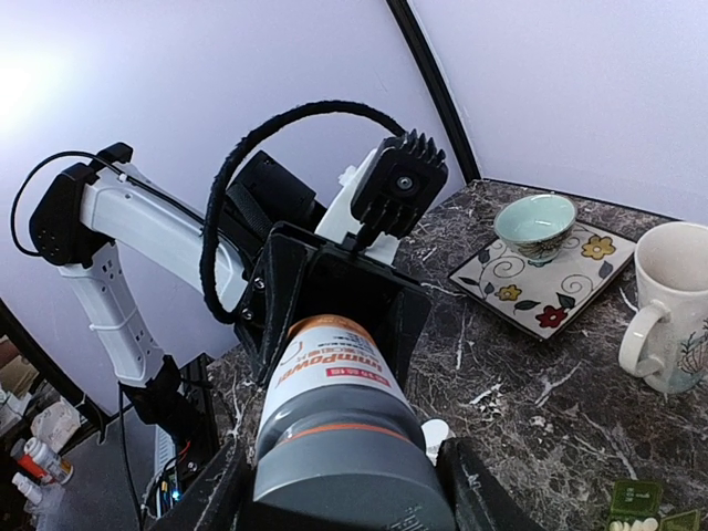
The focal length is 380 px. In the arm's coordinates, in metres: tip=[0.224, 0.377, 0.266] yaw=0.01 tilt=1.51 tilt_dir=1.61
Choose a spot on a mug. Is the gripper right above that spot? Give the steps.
Mug: pixel (665, 343)
Spot straight below the gripper: (345, 458)
Error right in the image ~ 0.203 m
Error up in the image ~ 0.110 m
Image right, in the arm's axes = (cos(yaw), sin(yaw)) = (cos(0.01), sin(0.01)) = (1.000, 0.010)
Image up, in the arm's axes = (-sin(yaw), cos(yaw)) = (-0.010, 1.000)
Move = error right * image right + error up * image up = 0.203 * (1.000, 0.010) + 0.110 * (-0.010, 1.000) = (0.202, 0.112) m
Target = tip + move = (0.224, 0.377) + (0.202, 0.112) = (0.426, 0.489) m
Distance to move = sqrt(0.202**2 + 0.112**2) = 0.231 m
Lined up (within 0.02 m)? 0.231 >= 0.02, so no
